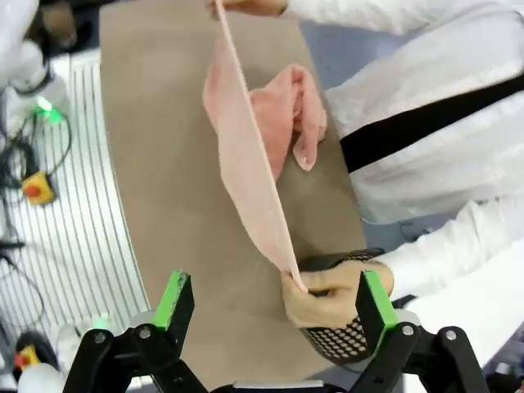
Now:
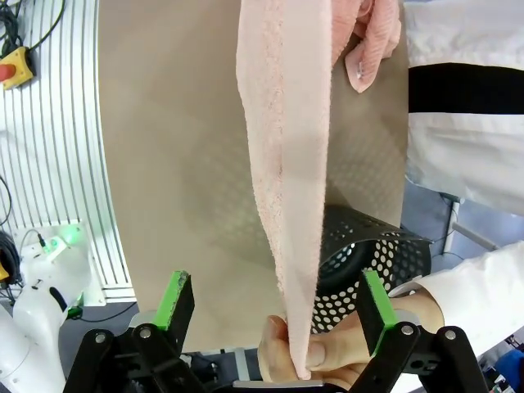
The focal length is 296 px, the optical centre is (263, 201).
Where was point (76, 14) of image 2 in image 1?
[82, 144]
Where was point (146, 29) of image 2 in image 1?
[149, 153]
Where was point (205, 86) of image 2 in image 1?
[200, 188]
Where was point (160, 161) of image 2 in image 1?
[176, 249]
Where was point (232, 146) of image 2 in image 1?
[228, 229]
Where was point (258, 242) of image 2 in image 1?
[262, 298]
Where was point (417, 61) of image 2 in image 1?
[344, 133]
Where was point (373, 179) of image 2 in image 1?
[337, 229]
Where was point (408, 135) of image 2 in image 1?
[354, 189]
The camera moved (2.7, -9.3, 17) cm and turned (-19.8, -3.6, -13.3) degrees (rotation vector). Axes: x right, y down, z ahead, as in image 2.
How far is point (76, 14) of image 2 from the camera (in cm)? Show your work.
In image 1: (82, 144)
Lens distortion: too large to triangulate
Depth ~ 47.6 cm
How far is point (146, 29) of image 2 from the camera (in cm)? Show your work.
In image 1: (149, 153)
Lens distortion: too large to triangulate
Depth ~ 41.5 cm
